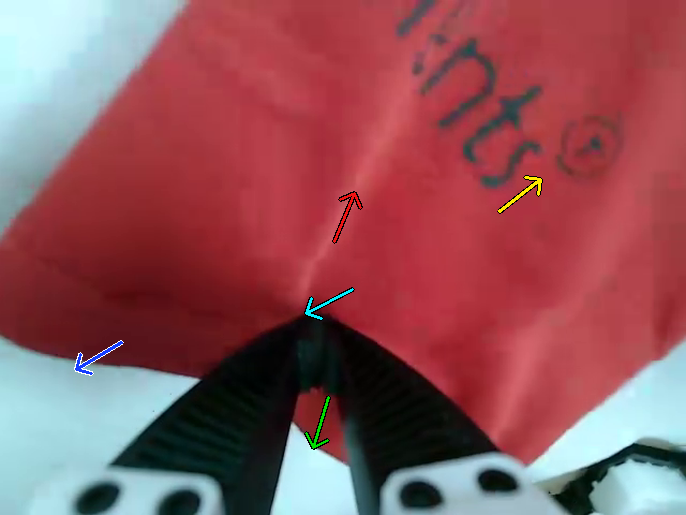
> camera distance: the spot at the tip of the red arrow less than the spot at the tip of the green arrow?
Yes
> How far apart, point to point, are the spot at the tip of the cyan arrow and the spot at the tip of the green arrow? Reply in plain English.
Straight-line distance, the spot at the tip of the cyan arrow to the spot at the tip of the green arrow: 5.9 cm.
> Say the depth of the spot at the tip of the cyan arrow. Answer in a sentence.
Seen from the camera, the spot at the tip of the cyan arrow lies at a depth of 12.6 cm.
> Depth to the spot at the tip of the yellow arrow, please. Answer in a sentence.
The depth of the spot at the tip of the yellow arrow is 12.1 cm.
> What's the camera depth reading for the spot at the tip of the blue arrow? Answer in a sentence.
The camera's distance to the spot at the tip of the blue arrow comes out to 12.0 cm.
